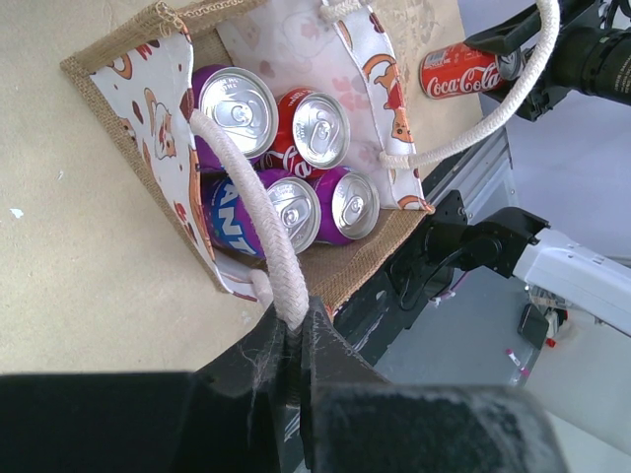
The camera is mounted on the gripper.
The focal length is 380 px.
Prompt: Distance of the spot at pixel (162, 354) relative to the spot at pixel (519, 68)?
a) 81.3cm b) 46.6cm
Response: b

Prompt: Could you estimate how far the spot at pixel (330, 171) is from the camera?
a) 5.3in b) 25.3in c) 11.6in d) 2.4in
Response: c

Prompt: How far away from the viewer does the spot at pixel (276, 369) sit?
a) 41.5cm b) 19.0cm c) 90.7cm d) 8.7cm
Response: d

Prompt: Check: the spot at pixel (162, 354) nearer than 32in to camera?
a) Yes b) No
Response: a

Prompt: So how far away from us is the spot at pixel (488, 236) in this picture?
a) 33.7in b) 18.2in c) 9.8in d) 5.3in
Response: b

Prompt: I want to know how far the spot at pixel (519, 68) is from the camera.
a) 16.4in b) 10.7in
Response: a

